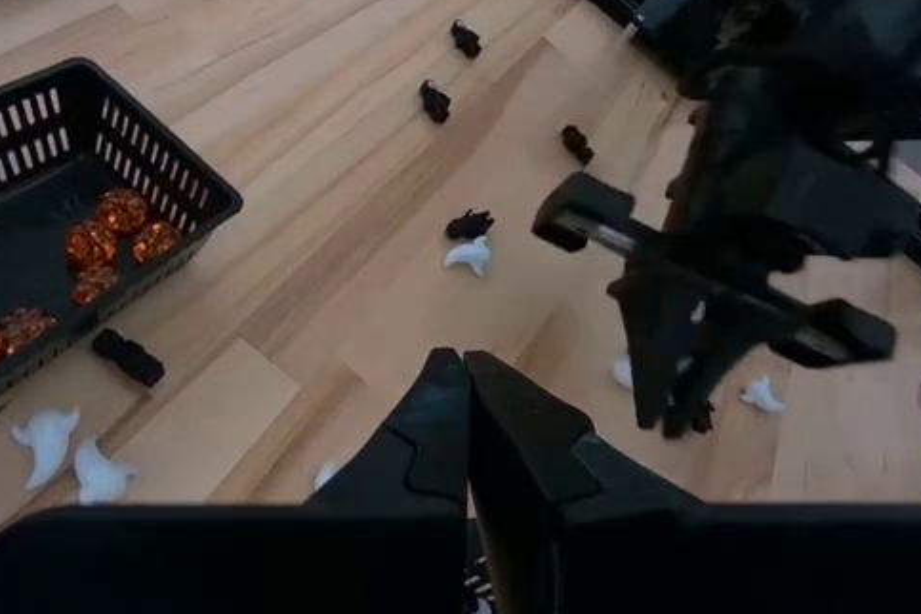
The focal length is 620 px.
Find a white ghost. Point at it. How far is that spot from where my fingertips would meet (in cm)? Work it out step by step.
Where the fingertips would meet: pixel (477, 384), depth ≈ 11.0 cm
White ghost: pixel (48, 426), depth ≈ 25.6 cm
Forward = object depth - fingertip depth = 25.6 - 11.0 = 14.6 cm
Right of the fingertips ≈ -16.5 cm
Down from the fingertips ≈ 4.4 cm
Total distance = √(forward² + right² + down²) = √(14.6² + (-16.5)² + 4.4²) = 22.5 cm
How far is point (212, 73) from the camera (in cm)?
39.8
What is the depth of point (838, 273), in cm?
57.0
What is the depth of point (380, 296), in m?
0.362
